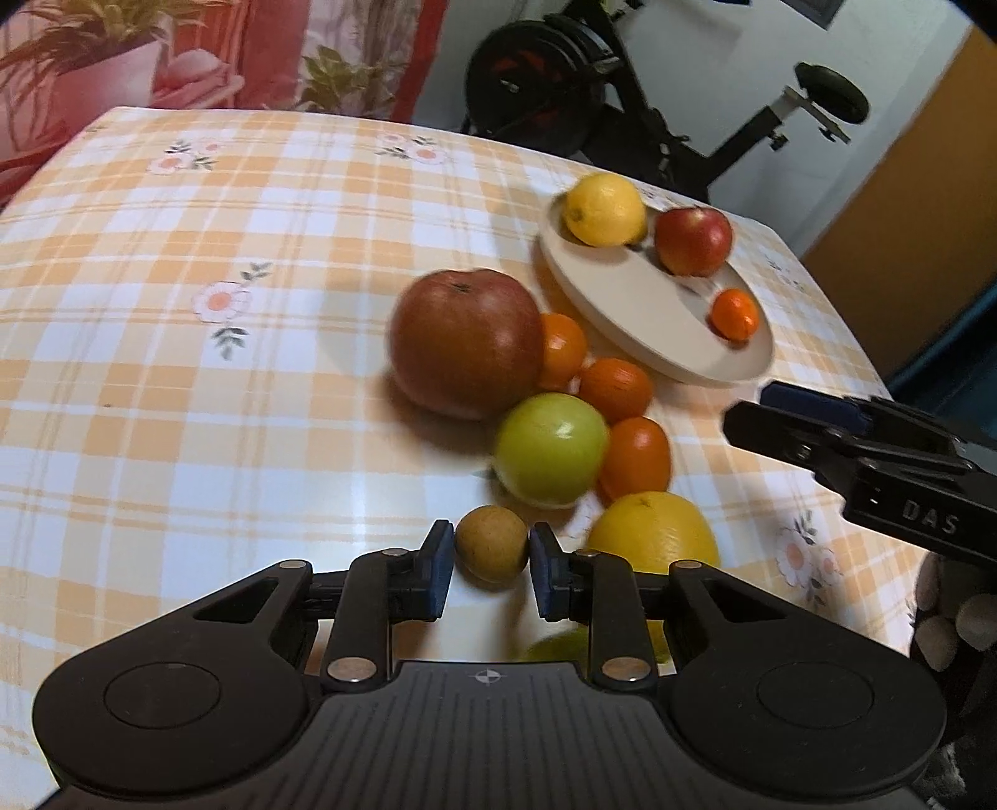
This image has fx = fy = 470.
Determine the physical width of the dark red apple at pixel 465,333. Give it in cm.
approximately 6.2 centimeters
Can you tell how far the dark red apple at pixel 465,333 is from the camera (cm)?
approximately 16.9 centimeters
Order the small brown-yellow round fruit at pixel 490,541 and the lemon at pixel 604,206 by distance to the camera: which is closest?
the small brown-yellow round fruit
